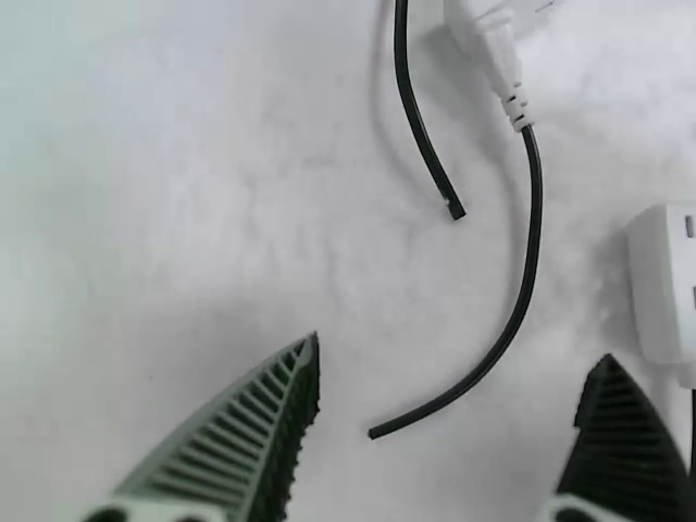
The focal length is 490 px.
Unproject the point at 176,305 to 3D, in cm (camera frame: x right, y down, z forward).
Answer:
(-6.2, 1.5, 17.7)

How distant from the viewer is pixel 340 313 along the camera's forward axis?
0.171 metres

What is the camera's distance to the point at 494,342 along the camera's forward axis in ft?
0.541

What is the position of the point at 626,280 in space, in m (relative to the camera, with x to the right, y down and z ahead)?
(0.094, 0.006, 0.166)

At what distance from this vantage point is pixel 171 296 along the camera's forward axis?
0.584ft

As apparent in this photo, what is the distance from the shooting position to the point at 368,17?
0.201 metres

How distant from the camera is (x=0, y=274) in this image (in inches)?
7.32

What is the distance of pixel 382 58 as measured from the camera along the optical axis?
0.196 metres

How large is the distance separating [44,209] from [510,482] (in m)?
0.194

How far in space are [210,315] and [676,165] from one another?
174 millimetres

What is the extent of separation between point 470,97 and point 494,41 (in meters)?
0.025

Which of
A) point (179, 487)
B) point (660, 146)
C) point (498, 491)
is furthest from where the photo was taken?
point (660, 146)

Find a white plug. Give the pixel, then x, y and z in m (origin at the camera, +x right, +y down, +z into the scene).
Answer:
[488,45], at (0.047, -0.073, 0.165)

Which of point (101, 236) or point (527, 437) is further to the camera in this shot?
point (101, 236)

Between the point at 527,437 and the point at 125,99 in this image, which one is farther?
the point at 125,99

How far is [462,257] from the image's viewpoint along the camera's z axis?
173 mm

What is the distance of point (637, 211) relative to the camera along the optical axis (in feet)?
0.564
